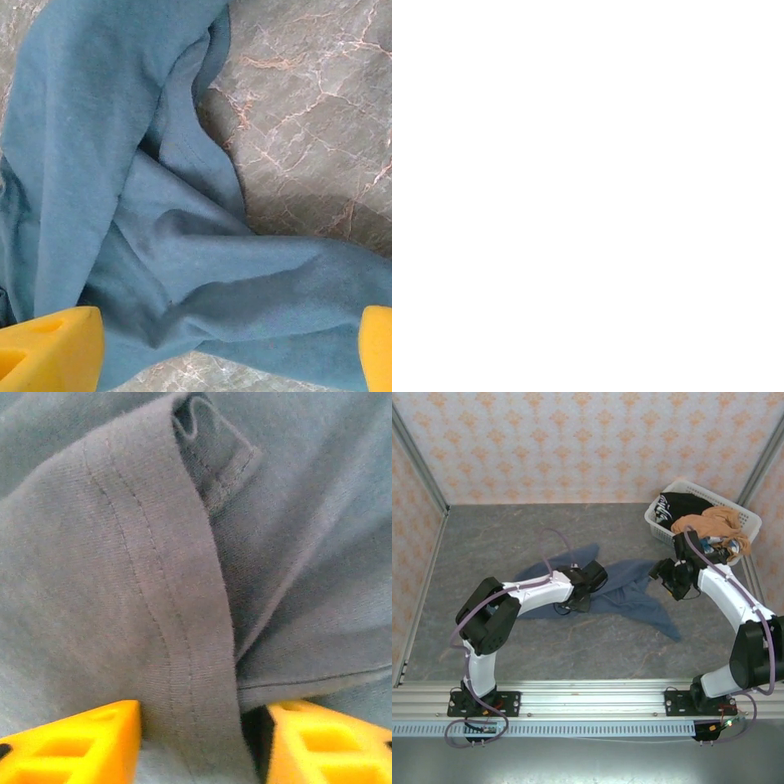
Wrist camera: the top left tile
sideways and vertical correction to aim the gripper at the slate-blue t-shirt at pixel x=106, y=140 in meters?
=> left: 0.061, up: 0.004
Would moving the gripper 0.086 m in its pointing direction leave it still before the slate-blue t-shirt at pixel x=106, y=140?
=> Yes
